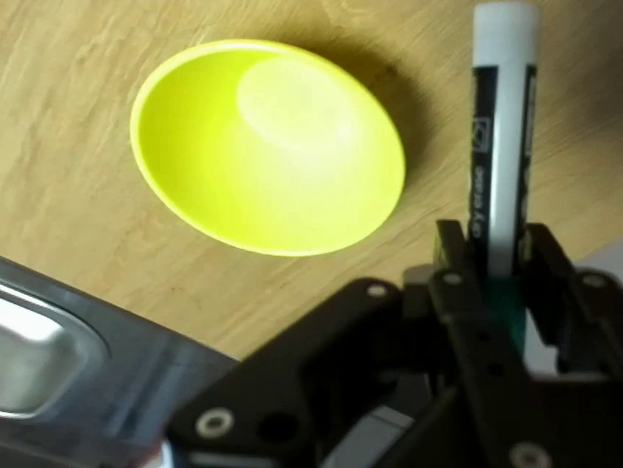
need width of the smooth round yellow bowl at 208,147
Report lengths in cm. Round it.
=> About 17 cm, judging by the image.
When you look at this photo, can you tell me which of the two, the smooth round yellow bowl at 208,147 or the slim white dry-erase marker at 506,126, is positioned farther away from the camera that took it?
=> The smooth round yellow bowl, by depth.
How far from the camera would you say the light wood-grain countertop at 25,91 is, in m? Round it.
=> Its depth is about 0.39 m.
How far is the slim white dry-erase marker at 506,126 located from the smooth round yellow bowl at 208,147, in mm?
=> Close to 282 mm.
